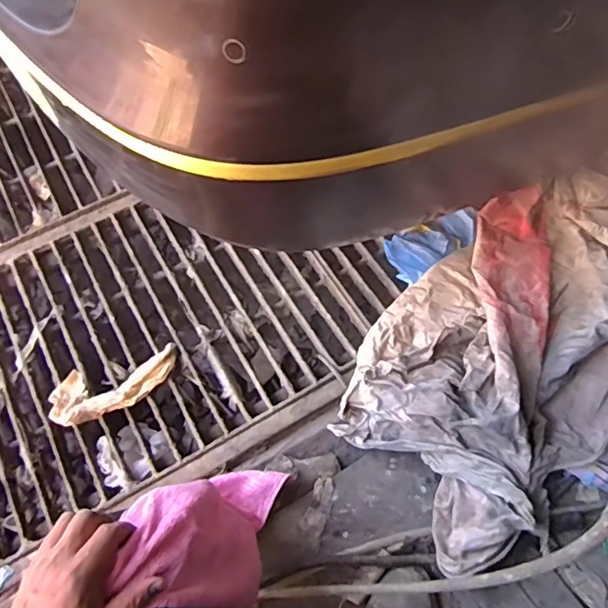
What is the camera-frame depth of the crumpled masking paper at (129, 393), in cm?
91.4
